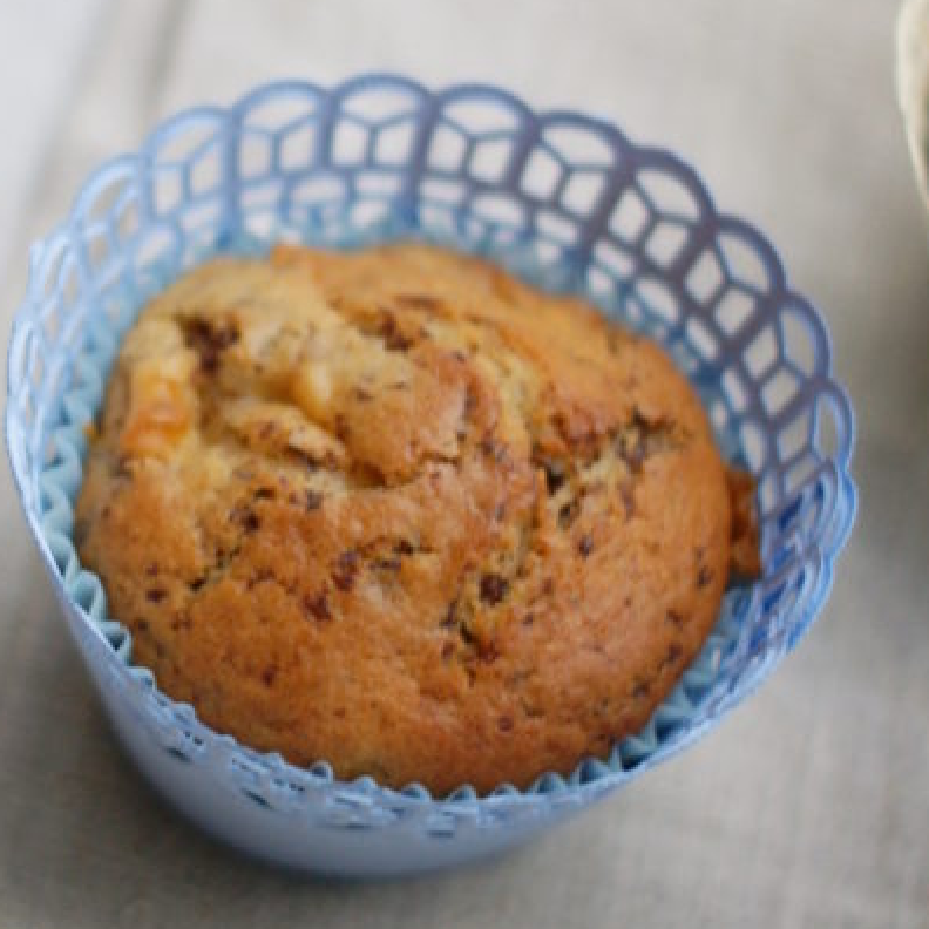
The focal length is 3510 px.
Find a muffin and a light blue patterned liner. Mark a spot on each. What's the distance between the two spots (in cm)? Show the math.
Muffin: pixel (409, 514), depth: about 32.6 cm
Light blue patterned liner: pixel (533, 233), depth: about 36.6 cm
Difference across the image: about 3.1 cm
Depth difference = 36.6 - 32.6 = 4.0 cm
Total distance = sqrt(difference across the image^2 + depth difference^2) = sqrt(3.1^2 + 4.0^2) = 5.1 cm
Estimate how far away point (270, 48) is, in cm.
40.4
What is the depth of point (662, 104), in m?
0.404
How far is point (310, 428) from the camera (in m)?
0.331
